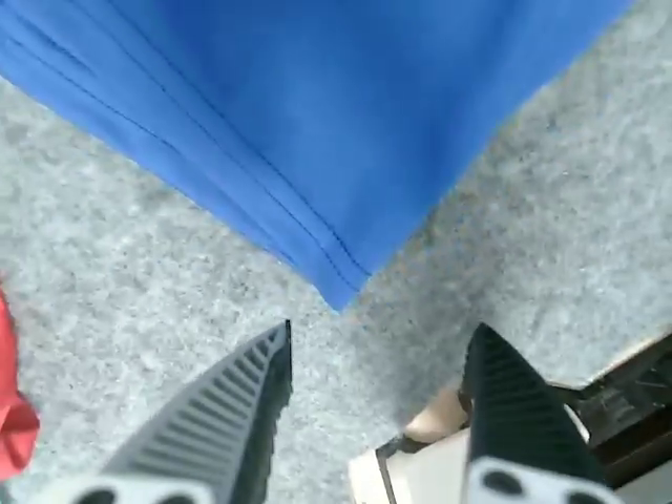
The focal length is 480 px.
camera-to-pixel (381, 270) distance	183 millimetres
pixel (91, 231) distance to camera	155 millimetres
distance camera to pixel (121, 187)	149 millimetres
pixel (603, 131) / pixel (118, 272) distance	170 millimetres
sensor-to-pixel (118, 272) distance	163 millimetres
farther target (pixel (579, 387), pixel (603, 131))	pixel (579, 387)
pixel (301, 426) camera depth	214 millimetres
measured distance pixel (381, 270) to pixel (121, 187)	95 millimetres
